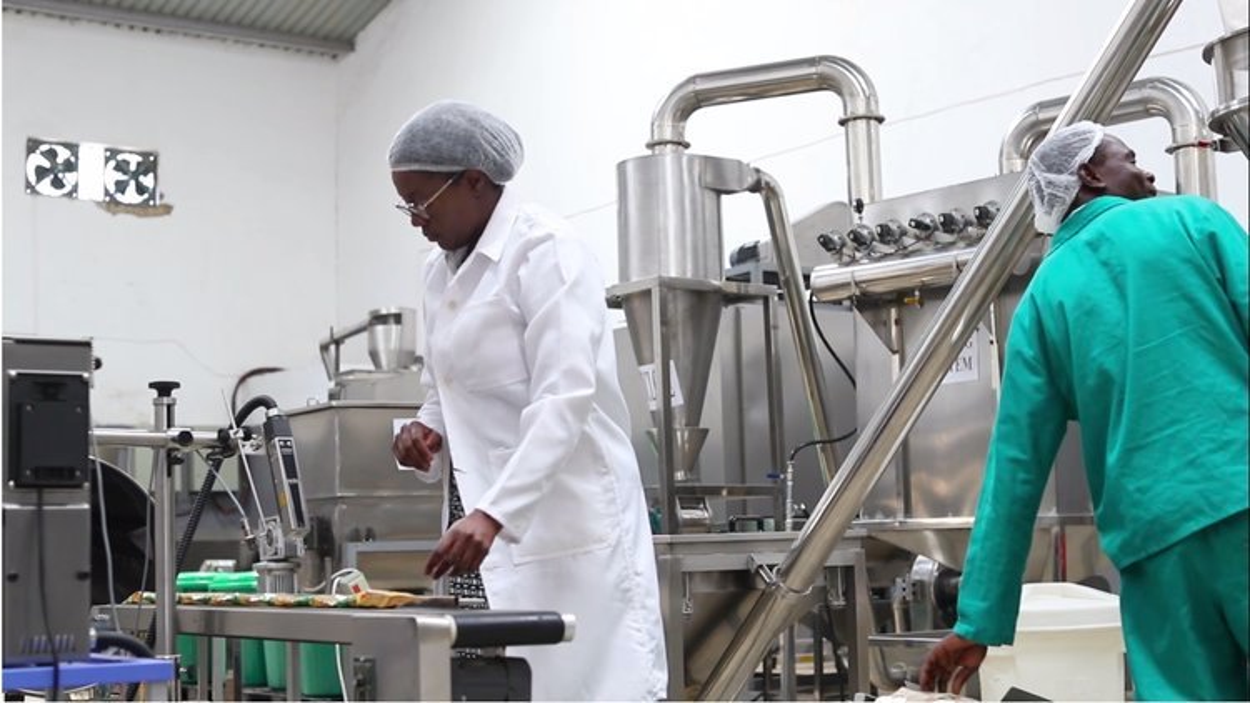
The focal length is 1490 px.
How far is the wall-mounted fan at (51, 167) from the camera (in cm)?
817.2
